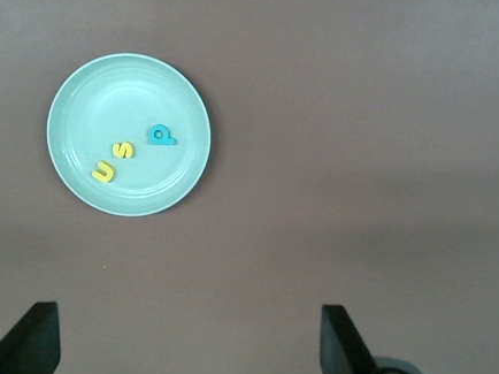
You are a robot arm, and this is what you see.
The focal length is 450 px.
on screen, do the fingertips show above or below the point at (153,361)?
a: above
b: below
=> a
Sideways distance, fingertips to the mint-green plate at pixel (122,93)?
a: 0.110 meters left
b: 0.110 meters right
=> a
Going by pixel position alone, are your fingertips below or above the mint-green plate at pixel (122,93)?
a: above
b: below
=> b
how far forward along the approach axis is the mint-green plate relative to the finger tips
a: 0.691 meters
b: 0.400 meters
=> b
